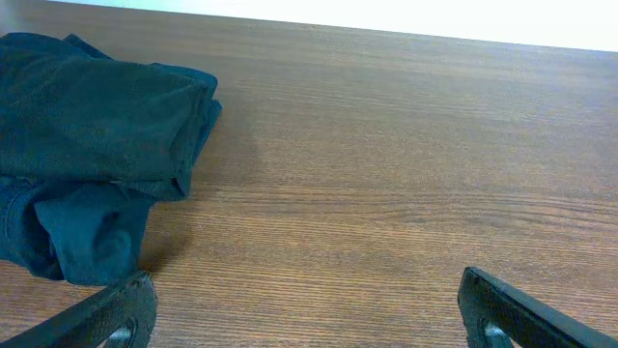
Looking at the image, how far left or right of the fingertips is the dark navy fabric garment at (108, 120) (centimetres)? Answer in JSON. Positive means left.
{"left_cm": 14.6}
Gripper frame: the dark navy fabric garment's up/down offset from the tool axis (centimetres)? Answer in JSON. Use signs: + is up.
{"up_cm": 0.8}
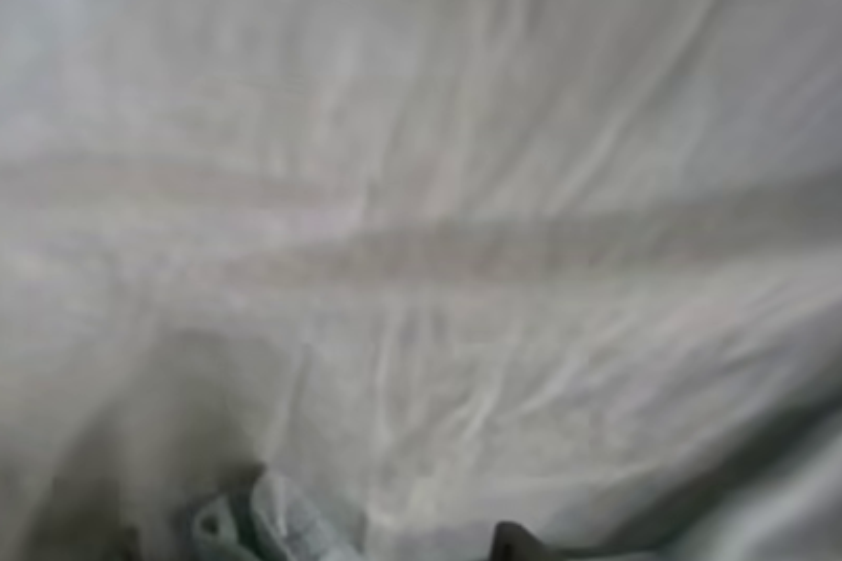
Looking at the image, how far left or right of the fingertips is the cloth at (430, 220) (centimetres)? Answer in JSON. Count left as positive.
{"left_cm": -2.3}
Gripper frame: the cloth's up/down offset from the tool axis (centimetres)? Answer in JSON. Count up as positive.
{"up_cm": 2.7}
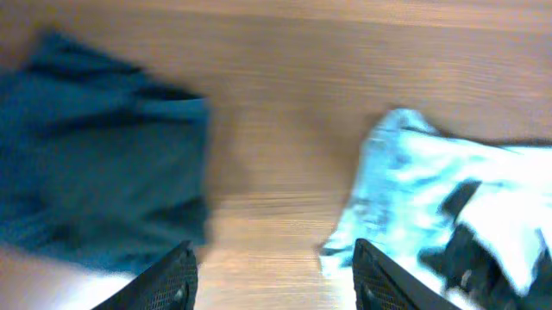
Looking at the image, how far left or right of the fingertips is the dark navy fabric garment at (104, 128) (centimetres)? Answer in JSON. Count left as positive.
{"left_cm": 18.7}
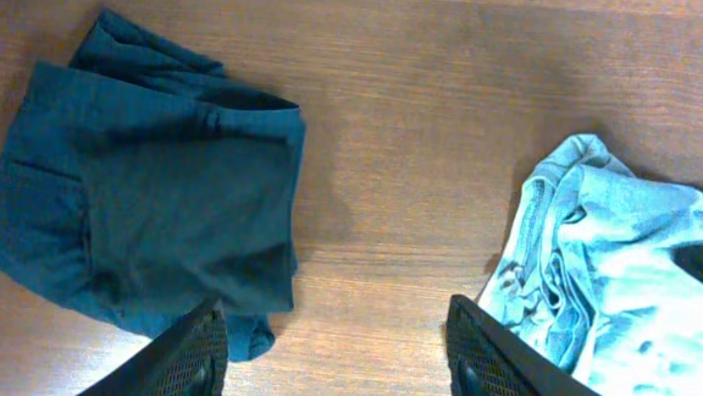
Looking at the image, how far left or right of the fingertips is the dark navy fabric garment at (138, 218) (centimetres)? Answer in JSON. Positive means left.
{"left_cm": 16.0}
